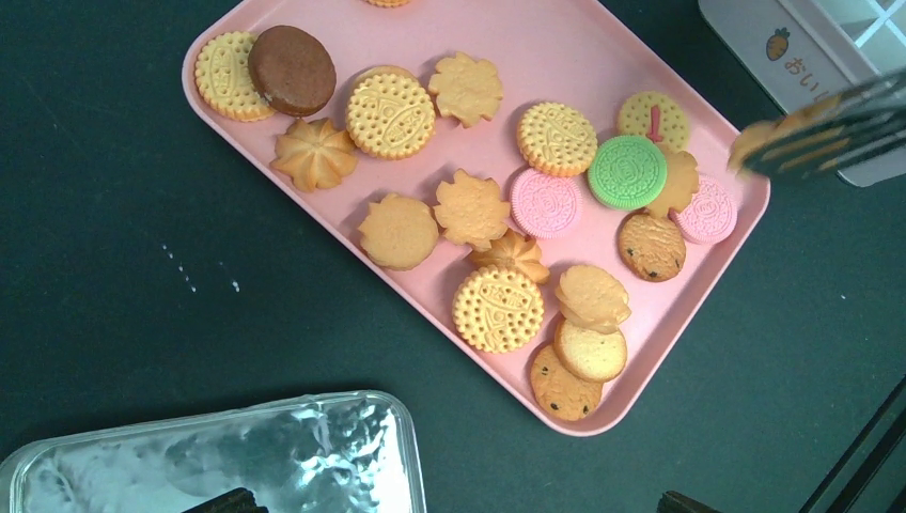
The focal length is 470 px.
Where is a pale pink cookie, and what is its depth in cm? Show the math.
Pixel: (545, 197)
Edges: (511, 197), (580, 215)
Apparent span = √((580 - 511)² + (215 - 197)²) = 71 px
Real span ≈ 4.2 cm
Depth = focal length × real span / apparent span = 470 × 4.2 / 71 = 27.8 cm
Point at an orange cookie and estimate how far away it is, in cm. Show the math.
Pixel: (567, 395)
Edges: (531, 365), (591, 411)
Apparent span = √((591 - 531)² + (411 - 365)²) = 76 px
Real span ≈ 4.1 cm
Depth = focal length × real span / apparent span = 470 × 4.1 / 76 = 25.4 cm
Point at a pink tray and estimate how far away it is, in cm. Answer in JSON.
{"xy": [571, 58], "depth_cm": 29.2}
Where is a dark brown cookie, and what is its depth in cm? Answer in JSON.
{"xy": [291, 63], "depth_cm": 23.5}
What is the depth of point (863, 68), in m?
0.27
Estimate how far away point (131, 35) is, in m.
0.25
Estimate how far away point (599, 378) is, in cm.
25.0
